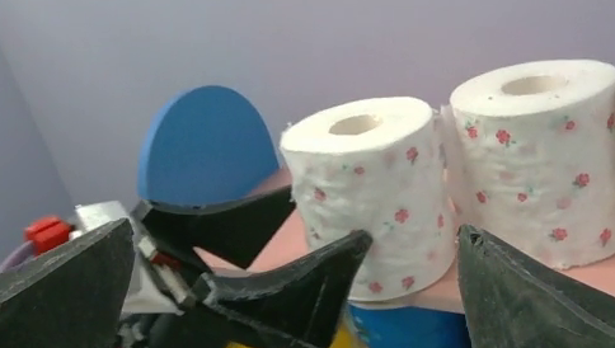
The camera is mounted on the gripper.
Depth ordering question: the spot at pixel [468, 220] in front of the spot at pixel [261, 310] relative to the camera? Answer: No.
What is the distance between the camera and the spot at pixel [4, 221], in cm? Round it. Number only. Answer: 86
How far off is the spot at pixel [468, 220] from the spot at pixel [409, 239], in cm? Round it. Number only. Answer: 7
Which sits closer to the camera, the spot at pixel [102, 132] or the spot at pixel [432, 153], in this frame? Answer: spot at pixel [432, 153]
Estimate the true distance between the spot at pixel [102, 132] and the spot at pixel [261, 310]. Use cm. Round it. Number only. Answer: 63
